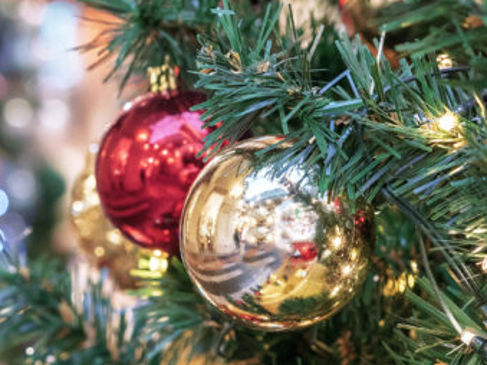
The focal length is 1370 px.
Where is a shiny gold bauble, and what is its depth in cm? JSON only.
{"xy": [272, 242], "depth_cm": 58.5}
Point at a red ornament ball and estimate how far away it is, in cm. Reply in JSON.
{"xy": [151, 167], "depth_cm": 67.4}
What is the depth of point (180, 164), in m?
0.675
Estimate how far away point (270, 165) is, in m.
0.586
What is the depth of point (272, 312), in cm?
59.1
